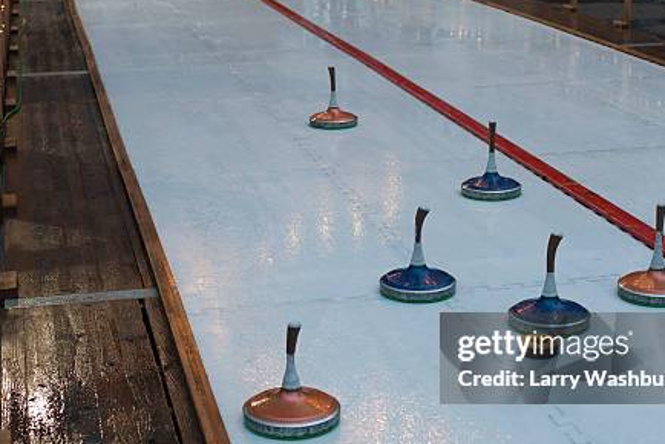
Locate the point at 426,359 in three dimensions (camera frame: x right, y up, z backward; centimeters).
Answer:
(43, -62, -572)

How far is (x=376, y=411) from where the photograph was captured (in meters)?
5.24

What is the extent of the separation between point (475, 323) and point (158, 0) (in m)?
13.2

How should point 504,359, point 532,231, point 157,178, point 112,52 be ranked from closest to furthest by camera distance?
point 504,359 < point 532,231 < point 157,178 < point 112,52

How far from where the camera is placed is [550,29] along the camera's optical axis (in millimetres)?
14916

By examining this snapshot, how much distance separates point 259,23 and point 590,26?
4.07 metres

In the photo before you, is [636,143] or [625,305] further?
[636,143]

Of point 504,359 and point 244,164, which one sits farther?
point 244,164

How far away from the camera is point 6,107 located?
36.2 ft

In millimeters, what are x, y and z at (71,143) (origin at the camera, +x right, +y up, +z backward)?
(-2013, 607, -9838)

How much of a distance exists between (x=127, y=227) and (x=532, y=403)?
327cm

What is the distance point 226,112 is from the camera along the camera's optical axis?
1080 cm

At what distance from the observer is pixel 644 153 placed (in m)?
9.14

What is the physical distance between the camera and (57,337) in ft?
19.8

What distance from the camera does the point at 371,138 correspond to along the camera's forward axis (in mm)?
9797

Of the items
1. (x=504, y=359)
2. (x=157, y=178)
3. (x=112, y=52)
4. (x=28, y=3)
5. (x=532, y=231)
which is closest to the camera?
(x=504, y=359)

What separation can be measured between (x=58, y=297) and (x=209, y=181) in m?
2.35

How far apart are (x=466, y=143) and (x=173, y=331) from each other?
13.5ft

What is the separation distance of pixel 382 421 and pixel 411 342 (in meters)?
0.83

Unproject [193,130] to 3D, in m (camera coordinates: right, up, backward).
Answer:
(-1.11, 0.73, -10.20)

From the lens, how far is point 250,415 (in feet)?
16.9

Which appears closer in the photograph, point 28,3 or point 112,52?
point 112,52

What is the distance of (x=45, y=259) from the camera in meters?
7.12
